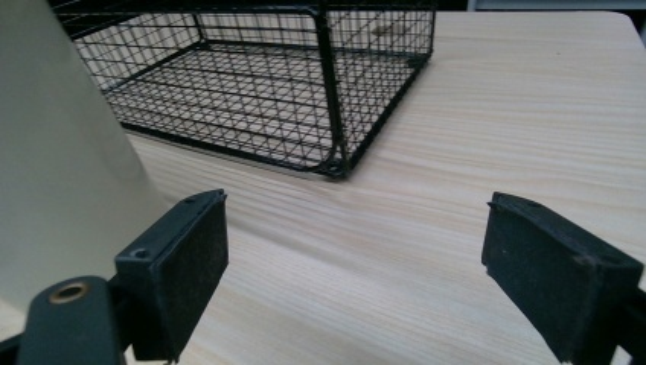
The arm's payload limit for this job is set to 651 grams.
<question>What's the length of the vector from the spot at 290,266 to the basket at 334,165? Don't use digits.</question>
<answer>seventy-four millimetres</answer>
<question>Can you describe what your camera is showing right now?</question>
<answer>I see a black wire mesh basket on a pale wood-grain surface, with a plain pale object at the left and my two dark gripper fingers at the bottom.</answer>
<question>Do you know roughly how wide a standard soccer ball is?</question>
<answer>A standard size 5 soccer ball is about 22 centimeters across.</answer>
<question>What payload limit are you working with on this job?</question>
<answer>The payload limit is 651 grams.</answer>
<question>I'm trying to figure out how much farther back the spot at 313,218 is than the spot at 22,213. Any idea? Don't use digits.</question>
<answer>eighty-three millimetres</answer>
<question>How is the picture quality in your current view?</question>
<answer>The image is a bit soft and grainy, but the scene is lit well enough to see clearly.</answer>
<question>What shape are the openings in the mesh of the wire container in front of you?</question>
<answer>Small four-sided grid openings</answer>
